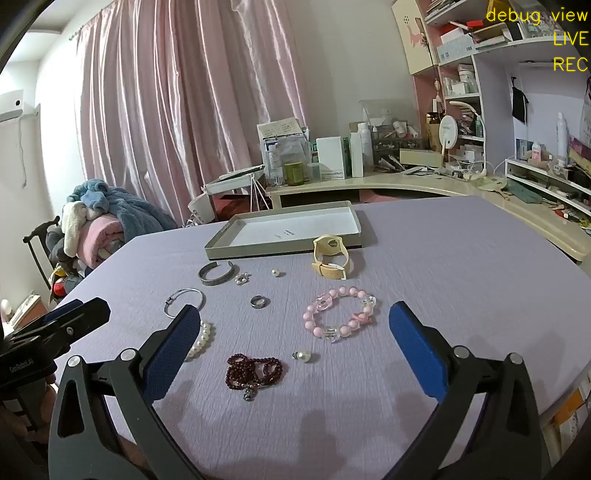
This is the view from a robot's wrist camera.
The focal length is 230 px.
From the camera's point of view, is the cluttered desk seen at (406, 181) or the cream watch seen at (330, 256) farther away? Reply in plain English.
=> Of the pair the cream watch seen at (330, 256) and the cluttered desk seen at (406, 181), the one farther out is the cluttered desk.
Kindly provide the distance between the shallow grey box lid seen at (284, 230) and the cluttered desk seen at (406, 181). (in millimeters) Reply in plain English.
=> The segment joining the shallow grey box lid seen at (284, 230) and the cluttered desk seen at (406, 181) has a length of 602 millimetres.
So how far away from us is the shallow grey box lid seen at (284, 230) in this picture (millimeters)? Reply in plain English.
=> By my estimate, the shallow grey box lid seen at (284, 230) is 505 millimetres from the camera.
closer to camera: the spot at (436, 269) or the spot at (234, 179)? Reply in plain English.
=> Between the spot at (436, 269) and the spot at (234, 179), the lens is nearest to the spot at (436, 269).
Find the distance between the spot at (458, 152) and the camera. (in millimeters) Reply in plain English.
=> The distance between the lens and the spot at (458, 152) is 850 millimetres.
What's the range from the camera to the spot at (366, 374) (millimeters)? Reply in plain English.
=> The camera is separated from the spot at (366, 374) by 175 millimetres.
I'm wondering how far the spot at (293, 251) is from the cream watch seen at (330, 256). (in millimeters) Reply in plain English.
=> distance from the cream watch seen at (330, 256) to the spot at (293, 251) is roughly 68 millimetres
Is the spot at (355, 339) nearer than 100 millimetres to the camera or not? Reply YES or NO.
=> NO
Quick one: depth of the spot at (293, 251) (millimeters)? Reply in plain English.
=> The spot at (293, 251) appears at a camera distance of 403 millimetres.
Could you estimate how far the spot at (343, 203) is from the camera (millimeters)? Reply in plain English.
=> The picture puts the spot at (343, 203) at a depth of 540 millimetres.
